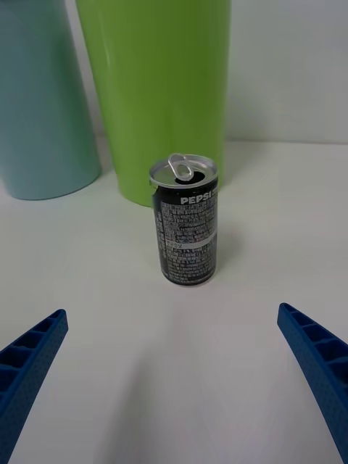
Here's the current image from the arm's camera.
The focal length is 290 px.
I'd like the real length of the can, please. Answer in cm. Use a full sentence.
At full length, the can measures close to 11.0 centimetres.
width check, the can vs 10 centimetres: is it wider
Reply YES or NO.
NO.
